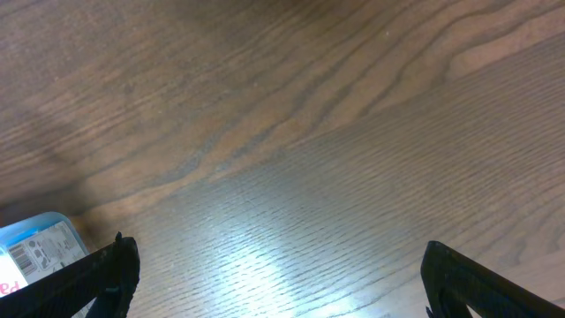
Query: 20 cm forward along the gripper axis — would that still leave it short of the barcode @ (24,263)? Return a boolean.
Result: False
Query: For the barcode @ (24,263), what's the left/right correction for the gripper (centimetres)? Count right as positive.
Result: -18.7
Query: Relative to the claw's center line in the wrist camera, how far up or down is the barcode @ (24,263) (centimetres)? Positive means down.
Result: +8.5
